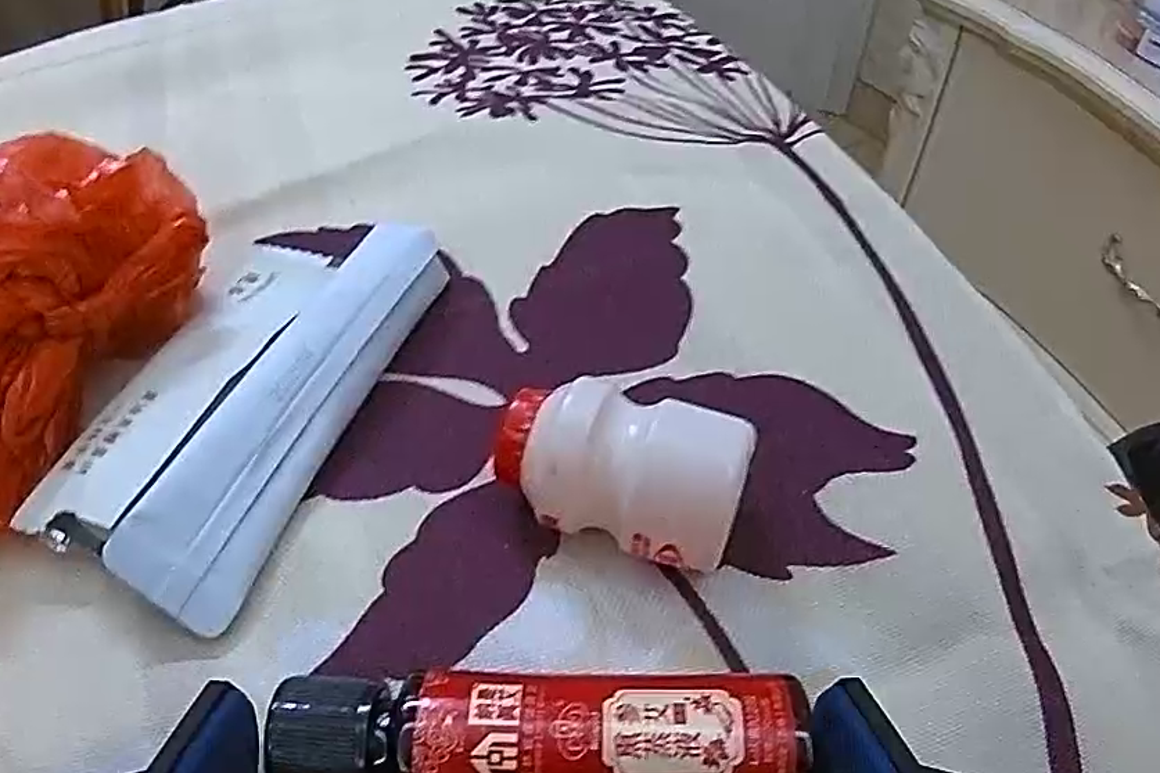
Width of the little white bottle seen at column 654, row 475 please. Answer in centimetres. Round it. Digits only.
2
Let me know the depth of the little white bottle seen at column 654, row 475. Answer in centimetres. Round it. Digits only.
13
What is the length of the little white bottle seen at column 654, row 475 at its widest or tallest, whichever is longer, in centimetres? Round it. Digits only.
4
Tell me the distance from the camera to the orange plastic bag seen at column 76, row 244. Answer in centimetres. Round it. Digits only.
14
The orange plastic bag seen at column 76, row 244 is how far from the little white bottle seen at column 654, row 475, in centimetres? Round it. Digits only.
11
